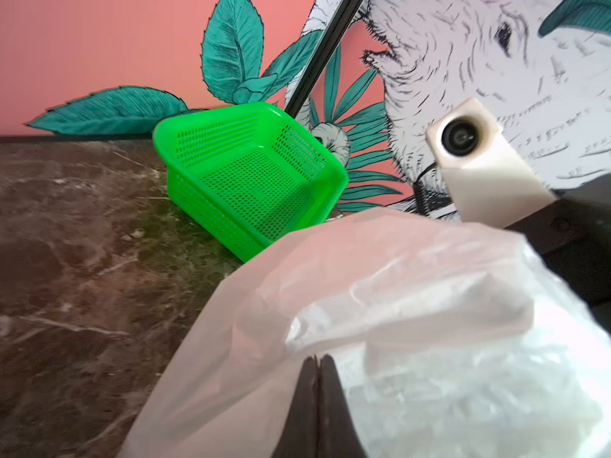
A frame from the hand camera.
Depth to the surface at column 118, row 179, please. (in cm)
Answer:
38.7 cm
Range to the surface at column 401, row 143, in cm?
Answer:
63.7 cm
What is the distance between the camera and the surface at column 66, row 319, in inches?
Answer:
10.4 in
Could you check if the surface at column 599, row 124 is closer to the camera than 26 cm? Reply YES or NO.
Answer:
NO
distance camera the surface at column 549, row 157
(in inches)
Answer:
19.3 in
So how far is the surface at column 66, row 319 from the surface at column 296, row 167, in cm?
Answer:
50.3 cm
